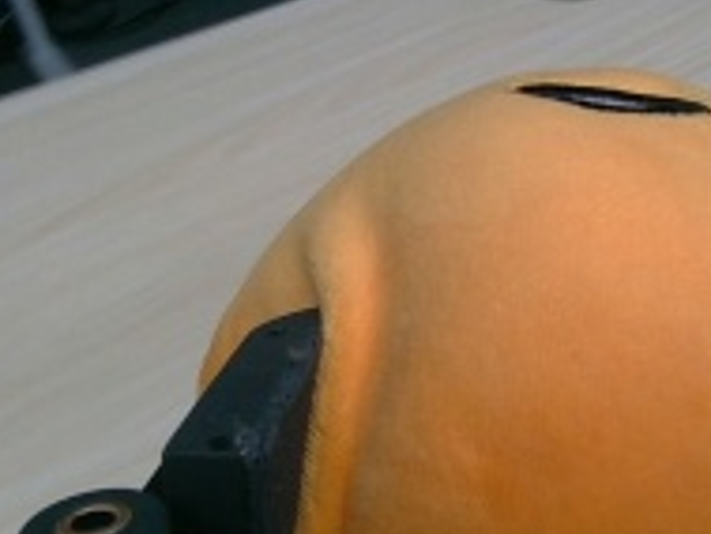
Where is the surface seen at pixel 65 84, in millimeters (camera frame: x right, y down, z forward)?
(-140, -90, 436)

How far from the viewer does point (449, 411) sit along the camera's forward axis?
78 millimetres

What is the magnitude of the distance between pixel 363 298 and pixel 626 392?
30mm

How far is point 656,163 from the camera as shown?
89mm

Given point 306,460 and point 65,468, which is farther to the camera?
point 65,468

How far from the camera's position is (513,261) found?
8.3 centimetres

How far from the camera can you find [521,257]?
83mm

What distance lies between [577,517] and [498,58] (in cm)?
36.5

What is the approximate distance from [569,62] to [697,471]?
35.6cm

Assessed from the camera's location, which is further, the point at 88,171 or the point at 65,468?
the point at 88,171

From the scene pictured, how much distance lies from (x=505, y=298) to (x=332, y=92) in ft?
1.09

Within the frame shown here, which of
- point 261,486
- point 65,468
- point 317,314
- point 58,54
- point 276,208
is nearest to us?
point 261,486

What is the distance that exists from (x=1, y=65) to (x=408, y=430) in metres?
2.25

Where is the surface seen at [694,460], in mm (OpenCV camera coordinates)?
(31, 18, 71)

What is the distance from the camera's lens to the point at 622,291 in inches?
3.07

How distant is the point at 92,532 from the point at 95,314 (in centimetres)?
24.6

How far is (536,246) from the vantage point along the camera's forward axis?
8.3cm

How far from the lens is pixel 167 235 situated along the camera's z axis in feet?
1.09

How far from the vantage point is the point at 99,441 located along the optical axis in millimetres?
260

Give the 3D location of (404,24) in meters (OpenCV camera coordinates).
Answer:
(0.028, -0.129, 0.446)

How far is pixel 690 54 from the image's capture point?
390 mm

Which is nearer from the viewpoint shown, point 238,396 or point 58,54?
point 238,396

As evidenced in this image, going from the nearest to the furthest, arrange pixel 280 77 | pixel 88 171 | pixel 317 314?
pixel 317 314 < pixel 88 171 < pixel 280 77
